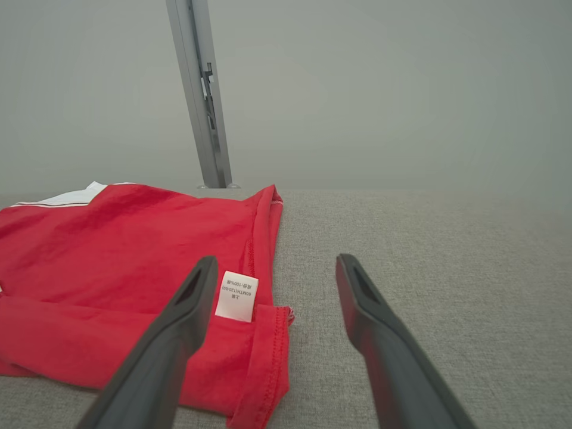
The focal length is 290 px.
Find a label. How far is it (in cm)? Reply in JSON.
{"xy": [238, 295], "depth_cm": 19.3}
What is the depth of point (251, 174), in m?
0.719
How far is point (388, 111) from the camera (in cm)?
58.4
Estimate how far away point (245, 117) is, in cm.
63.9
